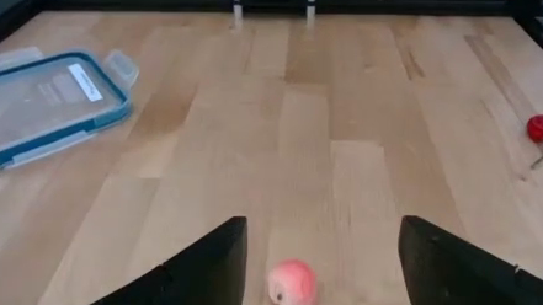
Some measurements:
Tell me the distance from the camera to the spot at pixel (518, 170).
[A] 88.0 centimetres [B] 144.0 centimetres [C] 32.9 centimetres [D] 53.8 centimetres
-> [C] 32.9 centimetres
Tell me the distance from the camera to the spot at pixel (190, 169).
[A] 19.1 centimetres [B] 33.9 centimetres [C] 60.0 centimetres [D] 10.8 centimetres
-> [B] 33.9 centimetres
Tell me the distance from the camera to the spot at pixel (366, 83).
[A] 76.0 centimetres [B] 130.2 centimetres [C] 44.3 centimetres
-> [C] 44.3 centimetres
